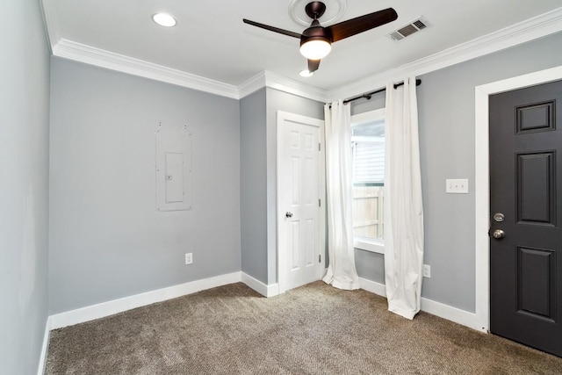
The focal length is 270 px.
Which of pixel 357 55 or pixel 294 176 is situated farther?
pixel 294 176

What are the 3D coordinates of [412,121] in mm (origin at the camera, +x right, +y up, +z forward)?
(1310, 657, 2658)

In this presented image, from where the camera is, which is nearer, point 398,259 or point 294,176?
point 398,259

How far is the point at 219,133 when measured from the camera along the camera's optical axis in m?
3.36

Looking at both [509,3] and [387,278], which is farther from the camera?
[387,278]

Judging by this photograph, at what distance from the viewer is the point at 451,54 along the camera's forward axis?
8.10ft

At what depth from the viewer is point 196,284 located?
3166mm

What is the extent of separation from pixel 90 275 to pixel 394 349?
2761mm

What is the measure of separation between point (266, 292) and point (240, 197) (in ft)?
4.08

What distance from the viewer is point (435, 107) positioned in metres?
2.62

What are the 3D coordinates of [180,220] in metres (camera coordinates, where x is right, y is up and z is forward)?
(-1.15, -0.38, 3.05)

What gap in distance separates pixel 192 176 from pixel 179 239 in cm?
73

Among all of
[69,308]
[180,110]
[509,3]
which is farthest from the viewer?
[180,110]

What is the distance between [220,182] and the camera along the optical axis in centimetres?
338

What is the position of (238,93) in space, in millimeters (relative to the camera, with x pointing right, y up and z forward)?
(-558, 1231, 3488)

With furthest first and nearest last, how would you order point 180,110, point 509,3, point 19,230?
point 180,110
point 509,3
point 19,230

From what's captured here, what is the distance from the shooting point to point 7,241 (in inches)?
42.7

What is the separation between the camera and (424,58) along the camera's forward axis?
2.62 m

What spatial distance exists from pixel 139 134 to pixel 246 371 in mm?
2397

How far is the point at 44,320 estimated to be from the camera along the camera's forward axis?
2076mm

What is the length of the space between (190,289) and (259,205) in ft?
4.18

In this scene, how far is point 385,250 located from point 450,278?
24.8 inches

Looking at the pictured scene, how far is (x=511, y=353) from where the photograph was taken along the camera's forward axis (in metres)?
2.03
